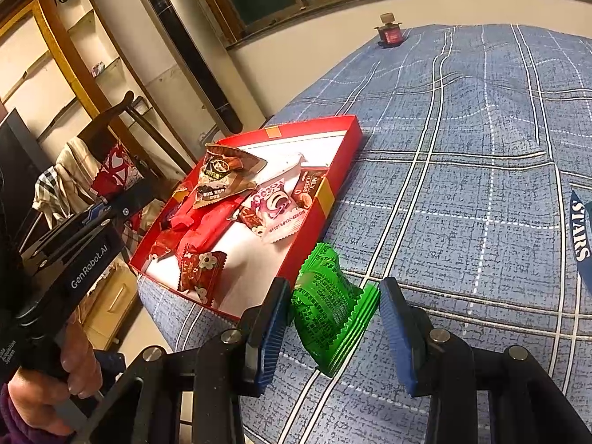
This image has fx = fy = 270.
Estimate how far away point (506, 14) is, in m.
0.82
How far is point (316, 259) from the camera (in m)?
0.12
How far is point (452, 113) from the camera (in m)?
0.31
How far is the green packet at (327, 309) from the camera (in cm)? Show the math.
Actual size ≈ 3.4 cm
Endpoints: (294, 288), (363, 333)
Size in pixels = √((363 − 294)² + (333 − 288)²) = 82 px
Depth = focal length × actual size / size in pixels = 270 × 3.4 / 82 = 11.2 cm
